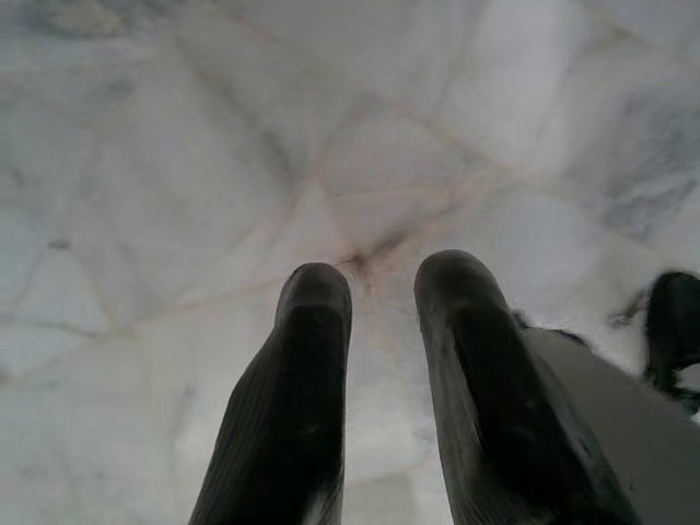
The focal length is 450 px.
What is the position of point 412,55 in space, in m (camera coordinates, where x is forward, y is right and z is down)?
(0.633, 0.080, -0.305)

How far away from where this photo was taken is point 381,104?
63.7cm

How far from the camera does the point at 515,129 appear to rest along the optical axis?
62.4 cm

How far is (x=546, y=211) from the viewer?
623 millimetres

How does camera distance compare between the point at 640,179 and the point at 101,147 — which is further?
the point at 101,147

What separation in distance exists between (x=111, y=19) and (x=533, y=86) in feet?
2.145

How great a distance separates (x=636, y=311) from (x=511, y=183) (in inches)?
9.82

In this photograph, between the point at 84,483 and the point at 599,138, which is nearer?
the point at 599,138

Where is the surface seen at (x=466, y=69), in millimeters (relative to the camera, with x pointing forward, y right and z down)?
(628, 156, -282)

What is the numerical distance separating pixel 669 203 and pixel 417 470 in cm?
52.0

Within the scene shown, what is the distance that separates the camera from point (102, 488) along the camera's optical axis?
2.293ft

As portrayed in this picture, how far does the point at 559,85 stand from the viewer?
0.619 m

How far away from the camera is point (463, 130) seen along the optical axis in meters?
0.629

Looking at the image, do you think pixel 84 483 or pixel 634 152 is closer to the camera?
pixel 634 152

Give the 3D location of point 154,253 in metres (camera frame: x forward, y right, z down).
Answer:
(0.674, -0.310, -0.021)

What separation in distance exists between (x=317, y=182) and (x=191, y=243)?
0.213 metres

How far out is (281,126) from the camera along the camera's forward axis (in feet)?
2.132

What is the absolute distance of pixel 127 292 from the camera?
2.233 ft

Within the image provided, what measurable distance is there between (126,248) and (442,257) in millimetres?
690

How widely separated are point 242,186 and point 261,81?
158 millimetres

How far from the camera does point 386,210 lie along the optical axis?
2.098 feet
